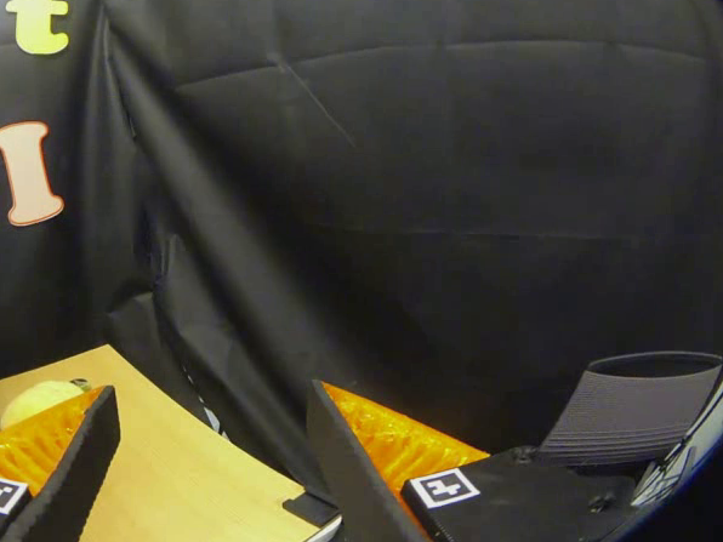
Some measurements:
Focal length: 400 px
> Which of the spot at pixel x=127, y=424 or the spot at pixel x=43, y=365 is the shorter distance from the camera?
spot at pixel x=127, y=424
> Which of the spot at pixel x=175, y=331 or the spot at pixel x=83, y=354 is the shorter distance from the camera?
spot at pixel x=83, y=354
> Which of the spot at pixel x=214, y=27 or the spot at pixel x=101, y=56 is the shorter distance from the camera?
spot at pixel x=214, y=27
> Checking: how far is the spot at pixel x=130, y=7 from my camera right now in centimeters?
69.8
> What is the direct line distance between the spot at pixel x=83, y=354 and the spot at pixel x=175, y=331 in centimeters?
27.7
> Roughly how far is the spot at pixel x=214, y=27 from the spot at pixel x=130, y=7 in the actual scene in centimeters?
39.2
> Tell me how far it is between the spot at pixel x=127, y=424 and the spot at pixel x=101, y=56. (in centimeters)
114.6
